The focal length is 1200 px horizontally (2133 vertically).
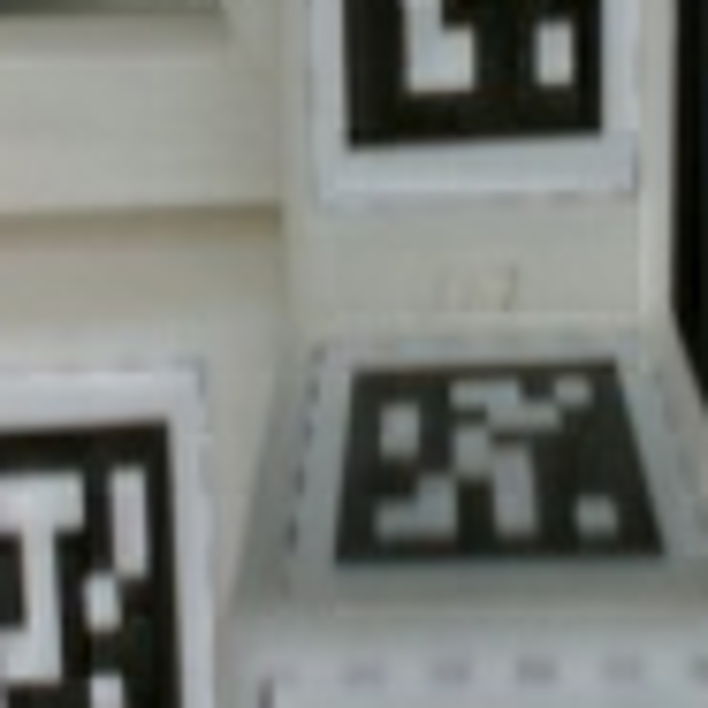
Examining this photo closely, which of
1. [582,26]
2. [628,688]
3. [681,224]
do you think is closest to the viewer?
[628,688]

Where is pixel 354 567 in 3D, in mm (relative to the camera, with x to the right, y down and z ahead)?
(0, 6, 65)

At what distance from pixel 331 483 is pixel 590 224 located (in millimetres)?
30

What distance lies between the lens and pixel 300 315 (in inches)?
3.74

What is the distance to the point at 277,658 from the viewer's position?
62 millimetres

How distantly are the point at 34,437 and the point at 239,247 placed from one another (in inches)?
0.74

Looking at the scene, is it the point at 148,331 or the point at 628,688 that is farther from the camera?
the point at 148,331

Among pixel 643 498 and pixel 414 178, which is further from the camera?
pixel 414 178

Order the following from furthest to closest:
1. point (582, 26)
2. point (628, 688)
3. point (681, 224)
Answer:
point (681, 224) → point (582, 26) → point (628, 688)

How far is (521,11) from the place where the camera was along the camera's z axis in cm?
8.9

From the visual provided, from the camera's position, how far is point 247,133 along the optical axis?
0.331ft

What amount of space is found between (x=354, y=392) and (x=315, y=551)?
0.52 inches

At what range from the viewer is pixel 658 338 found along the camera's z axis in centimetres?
9.2

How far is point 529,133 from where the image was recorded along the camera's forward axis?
0.298 ft

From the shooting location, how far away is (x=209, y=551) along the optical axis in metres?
0.101

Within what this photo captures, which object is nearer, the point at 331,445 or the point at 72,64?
the point at 331,445

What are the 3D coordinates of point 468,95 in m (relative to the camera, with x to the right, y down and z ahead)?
(0.009, -0.011, 0.091)

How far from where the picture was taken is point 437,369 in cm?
8.6

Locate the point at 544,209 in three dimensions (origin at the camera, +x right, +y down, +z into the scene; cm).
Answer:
(1.5, -0.6, 9.2)

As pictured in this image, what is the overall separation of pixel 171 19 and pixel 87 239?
0.013 metres

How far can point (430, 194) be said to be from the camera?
0.303 ft

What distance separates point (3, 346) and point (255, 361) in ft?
0.066
